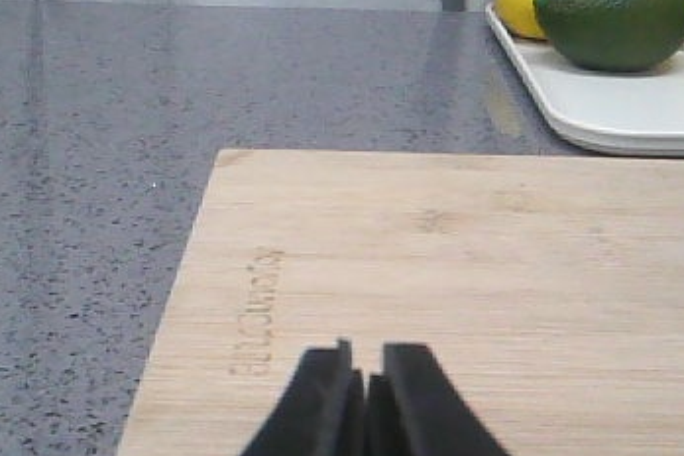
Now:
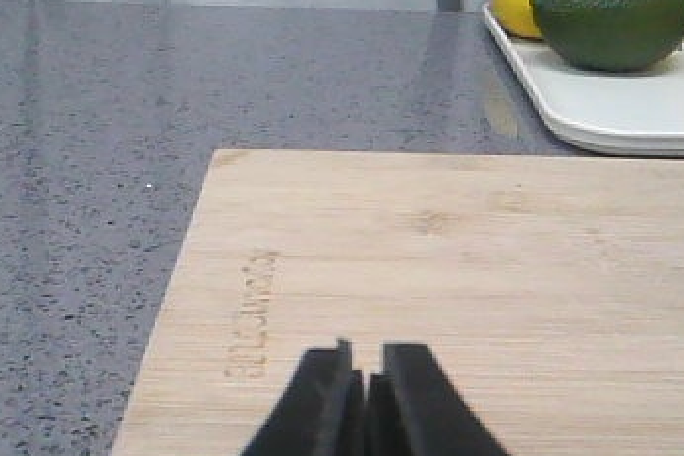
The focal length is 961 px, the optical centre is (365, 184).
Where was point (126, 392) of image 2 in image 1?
[132, 389]
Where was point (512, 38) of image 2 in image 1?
[515, 38]
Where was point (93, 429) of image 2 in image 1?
[99, 426]
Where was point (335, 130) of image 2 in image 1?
[338, 130]
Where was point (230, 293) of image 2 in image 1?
[235, 292]
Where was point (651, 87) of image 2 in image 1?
[654, 87]
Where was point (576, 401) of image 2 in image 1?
[580, 400]
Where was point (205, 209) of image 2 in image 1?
[209, 208]
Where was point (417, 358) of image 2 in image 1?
on the gripper
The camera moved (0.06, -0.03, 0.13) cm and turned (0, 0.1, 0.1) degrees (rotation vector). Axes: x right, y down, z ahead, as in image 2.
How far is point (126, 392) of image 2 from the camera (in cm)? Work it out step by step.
Match in image 1: (132, 389)
Lens distortion: small
Without the rotation = (132, 389) rotated by (0, -0.1, -0.1) degrees = (131, 389)
Disparity in x = 131 − 126 = 5 px, too small to triangulate
Estimated depth ≈ 25.9 cm
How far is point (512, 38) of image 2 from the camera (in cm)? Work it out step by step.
Match in image 1: (515, 38)
Lens distortion: small
Without the rotation = (515, 38) rotated by (0, -0.1, -0.1) degrees = (513, 38)
Disparity in x = 513 − 512 = 1 px, too small to triangulate
Estimated depth ≈ 60.8 cm
